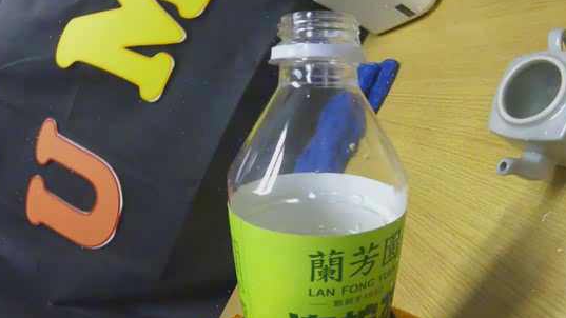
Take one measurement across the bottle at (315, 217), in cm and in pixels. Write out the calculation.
Real span: about 5.3 cm
Endpoints: (229, 217), (404, 217)
Apparent span = 404 - 229 = 175 px
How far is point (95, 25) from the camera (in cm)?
51.1
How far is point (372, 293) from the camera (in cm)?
10.1
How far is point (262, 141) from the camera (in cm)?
10.0
